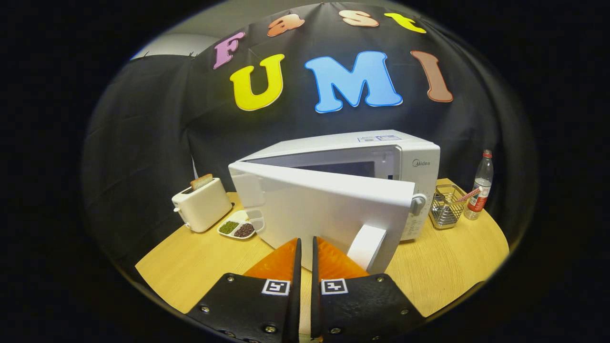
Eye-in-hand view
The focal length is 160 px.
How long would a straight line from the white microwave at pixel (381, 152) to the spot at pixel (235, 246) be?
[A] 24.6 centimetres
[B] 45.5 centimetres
[B] 45.5 centimetres
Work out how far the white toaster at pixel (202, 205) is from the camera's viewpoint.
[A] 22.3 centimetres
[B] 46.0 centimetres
[B] 46.0 centimetres
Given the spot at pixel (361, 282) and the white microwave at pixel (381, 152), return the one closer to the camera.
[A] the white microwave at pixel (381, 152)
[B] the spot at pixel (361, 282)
[B] the spot at pixel (361, 282)
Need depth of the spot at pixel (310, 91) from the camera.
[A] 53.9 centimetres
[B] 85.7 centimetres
[A] 53.9 centimetres
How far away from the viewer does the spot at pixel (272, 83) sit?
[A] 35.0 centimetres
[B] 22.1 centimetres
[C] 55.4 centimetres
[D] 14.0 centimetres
[C] 55.4 centimetres
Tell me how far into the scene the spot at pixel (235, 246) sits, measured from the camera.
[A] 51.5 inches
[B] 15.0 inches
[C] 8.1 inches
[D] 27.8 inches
[B] 15.0 inches
